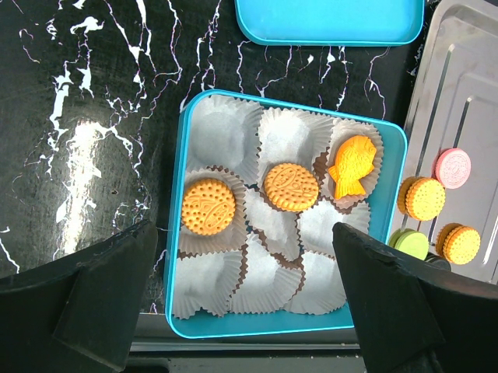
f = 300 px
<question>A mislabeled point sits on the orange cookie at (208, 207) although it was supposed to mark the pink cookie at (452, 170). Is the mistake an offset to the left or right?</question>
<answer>left</answer>
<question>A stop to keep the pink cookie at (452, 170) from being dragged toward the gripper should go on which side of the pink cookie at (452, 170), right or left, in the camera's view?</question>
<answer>left</answer>
